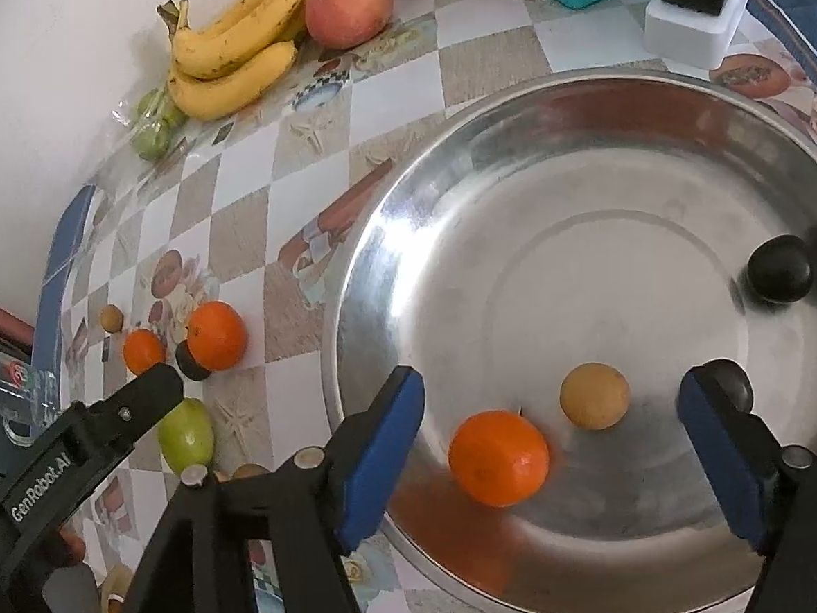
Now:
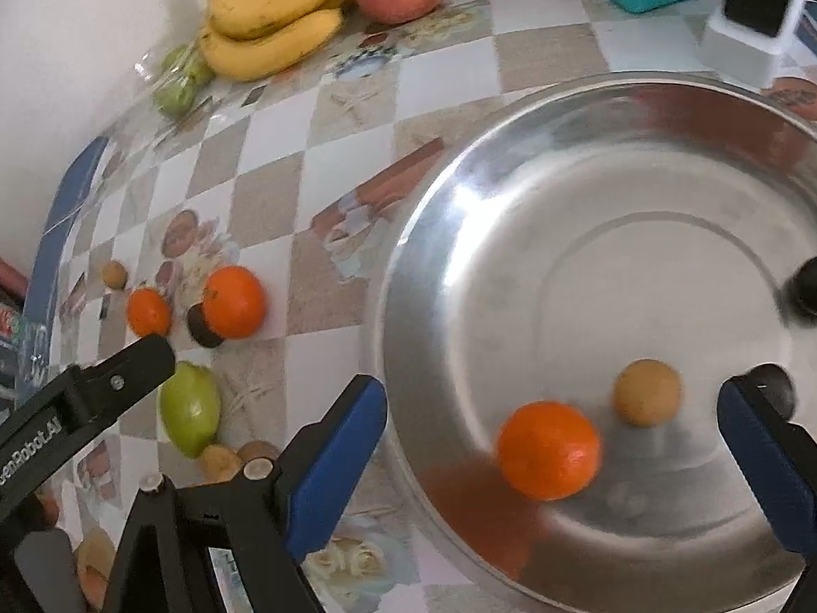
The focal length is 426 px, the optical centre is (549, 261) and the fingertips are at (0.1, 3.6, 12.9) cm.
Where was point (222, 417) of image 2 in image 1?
[216, 444]
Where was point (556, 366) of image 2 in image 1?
[509, 376]
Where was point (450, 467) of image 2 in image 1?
[411, 479]
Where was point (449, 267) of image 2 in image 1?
[399, 287]
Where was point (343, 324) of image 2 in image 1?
[313, 348]
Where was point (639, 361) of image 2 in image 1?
[582, 365]
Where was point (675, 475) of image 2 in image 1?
[632, 476]
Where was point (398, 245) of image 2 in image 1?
[349, 270]
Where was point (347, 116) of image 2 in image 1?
[307, 145]
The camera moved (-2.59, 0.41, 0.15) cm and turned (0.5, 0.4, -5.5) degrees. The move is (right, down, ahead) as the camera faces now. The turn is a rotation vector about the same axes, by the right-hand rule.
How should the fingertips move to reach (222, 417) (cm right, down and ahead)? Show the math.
Same point in image 1: (216, 444)
Lens distortion: too large to triangulate
Depth by eye ~ 17.6 cm
Right of the camera ~ -18.5 cm
Down from the camera ~ 8.8 cm
Offset = (right, down, depth) - fingertips = (-18.5, 8.8, 17.6) - (0.1, 3.6, 12.9) = (-18.6, 5.2, 4.7) cm
Between the fingers? no
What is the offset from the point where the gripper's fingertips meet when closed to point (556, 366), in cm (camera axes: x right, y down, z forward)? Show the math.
Same point in image 1: (509, 376)
Lens distortion: small
Without the rotation = (509, 376) rotated by (-0.5, -0.4, 5.5) degrees = (495, 376)
Shift in x = 495 - 556 = -61 px
Pixels from centre = 495 - 549 = -54 px
Depth = (focal length * move right - pixels from centre * move ahead) / shift = (426 * (-2.59) - (-54) * 0.15) / (-61) = (-1103.34 - (-8.1)) / (-61) = -1095.24 / (-61) = 18.0 cm
Right of the camera = (x - centre x) * depth / focal length = (556 - 549) * 18.0 / 426 = 0.3 cm
Down from the camera = (y - centre y) * depth / focal length = (366 - 261) * 18.0 / 426 = 4.4 cm
Offset = (right, down, depth) - fingertips = (0.3, 4.4, 18.0) - (0.1, 3.6, 12.9) = (0.2, 0.8, 5.1) cm
Between the fingers? no
